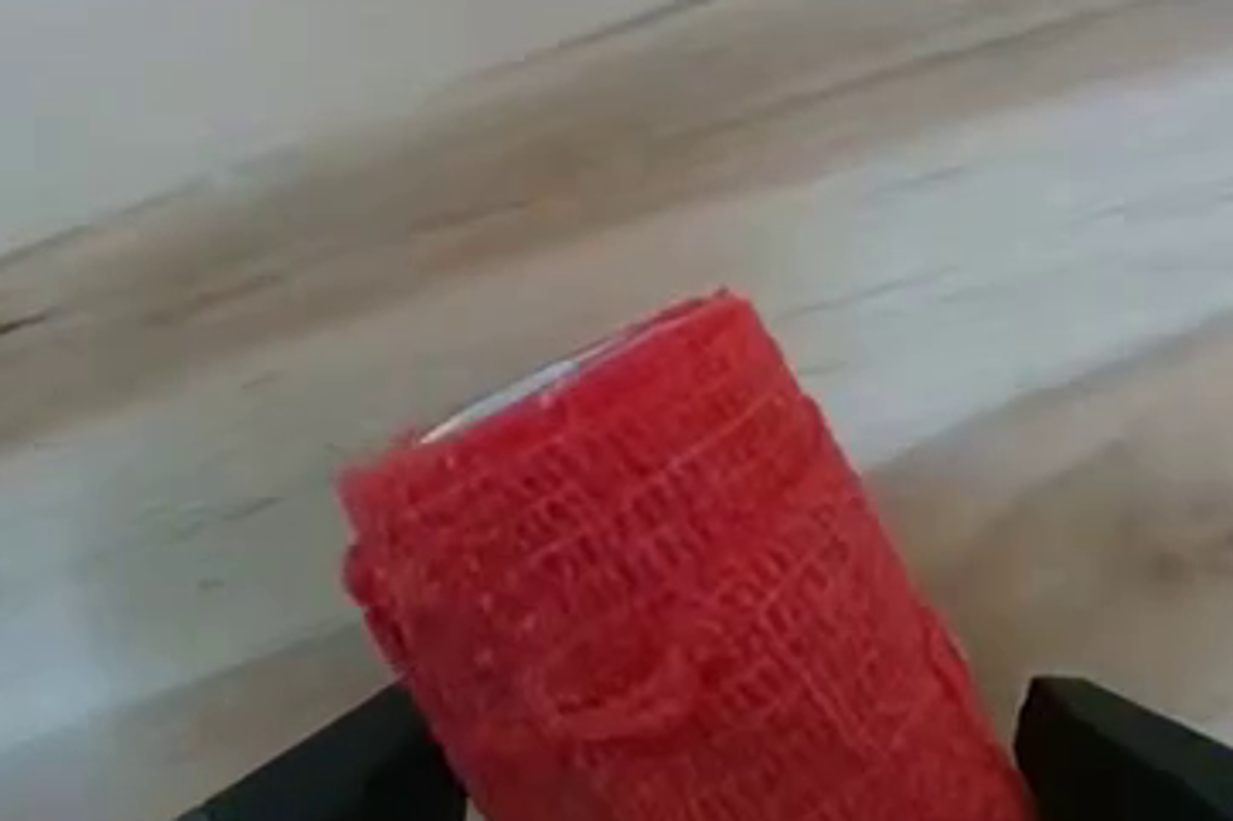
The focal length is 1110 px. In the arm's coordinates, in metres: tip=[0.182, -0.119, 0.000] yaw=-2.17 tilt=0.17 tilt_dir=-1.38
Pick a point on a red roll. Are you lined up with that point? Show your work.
Red roll: at (716, 717)
Where the gripper would land: (744, 715)
Error right in the image ≈ -0.008 m
Error up in the image ≈ 0.012 m
Image right, in the arm's axes = (cos(yaw), sin(yaw)) = (cos(-2.17), sin(-2.17)) = (-0.564, -0.826)
Image up, in the arm's axes = (-sin(yaw), cos(yaw)) = (0.826, -0.564)
Move = error right × image right + error up × image up = -0.008 × (-0.564, -0.826) + 0.012 × (0.826, -0.564) = (0.014, 0.000) m
New position = tip + move = (0.182, -0.119) + (0.014, 0.000) = (0.196, -0.119) m
Distance to move = √(0.014² + 0.000²) = 0.014 m
Lined up (within 0.02 m)? 0.014 < 0.02, so yes
